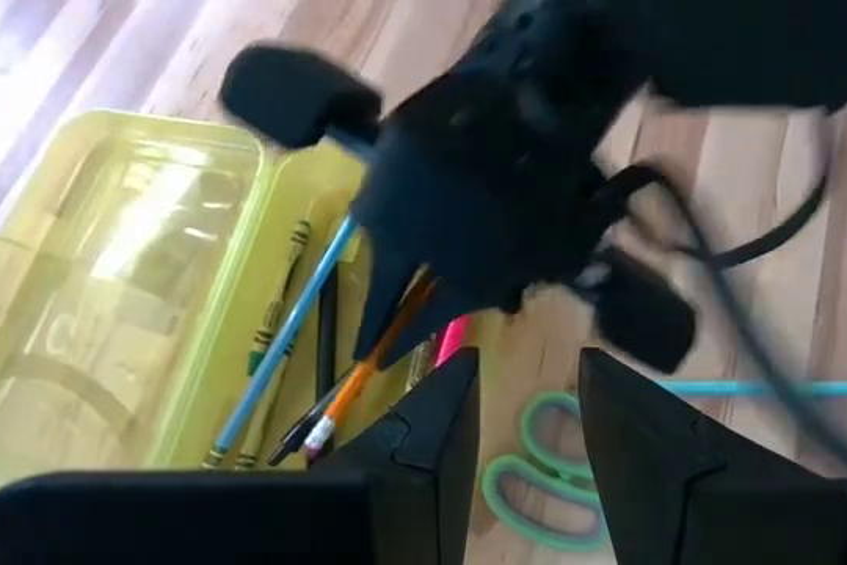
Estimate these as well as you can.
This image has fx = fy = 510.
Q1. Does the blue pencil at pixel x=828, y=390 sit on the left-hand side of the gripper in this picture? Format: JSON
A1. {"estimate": false}

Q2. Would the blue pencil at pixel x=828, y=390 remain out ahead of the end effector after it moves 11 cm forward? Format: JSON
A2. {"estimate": true}

